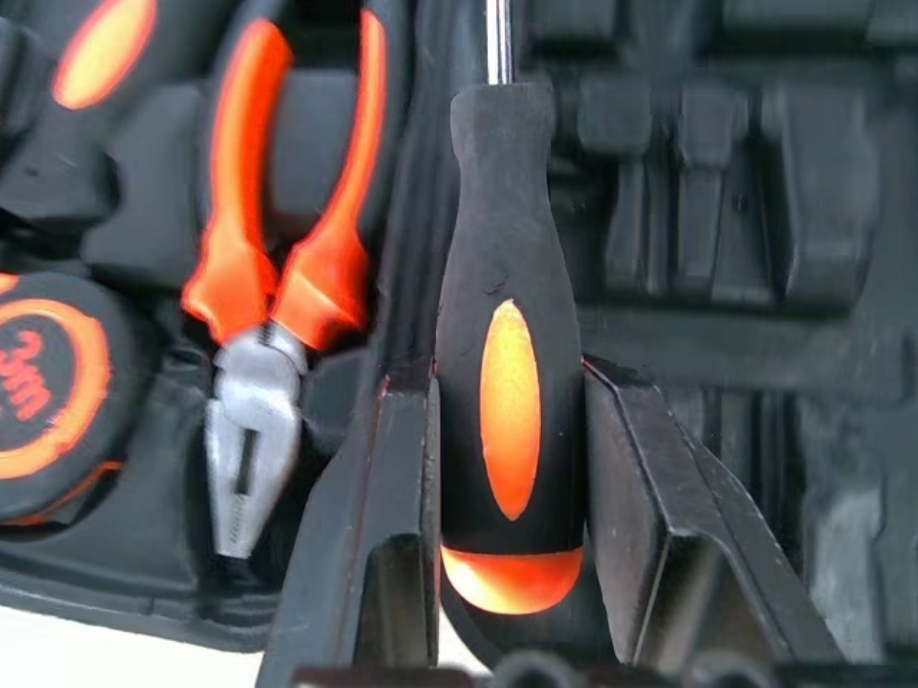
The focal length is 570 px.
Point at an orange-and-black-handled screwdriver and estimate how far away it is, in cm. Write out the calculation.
Position in the image: (509, 360)
Opposite edges: (441, 308), (574, 306)
Size in the image = √((574 − 441)² + (308 − 306)²) = 133 px
Real size ≈ 2.0 cm
Depth = focal length × real size / size in the image = 570 × 2.0 / 133 = 8.6 cm
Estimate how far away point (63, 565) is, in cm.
11.3
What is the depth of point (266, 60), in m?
0.133
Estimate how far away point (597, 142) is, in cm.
12.5
